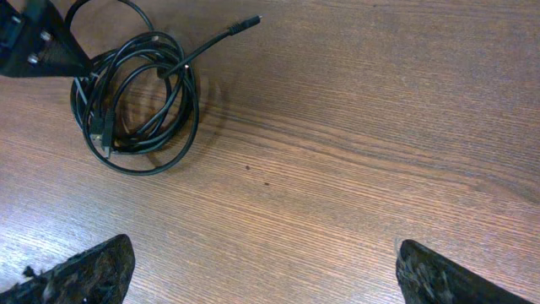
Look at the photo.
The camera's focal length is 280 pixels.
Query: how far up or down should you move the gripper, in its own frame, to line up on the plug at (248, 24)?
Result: up by 7.4cm
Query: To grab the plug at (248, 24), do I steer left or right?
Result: left
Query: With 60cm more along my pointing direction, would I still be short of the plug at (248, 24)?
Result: nope
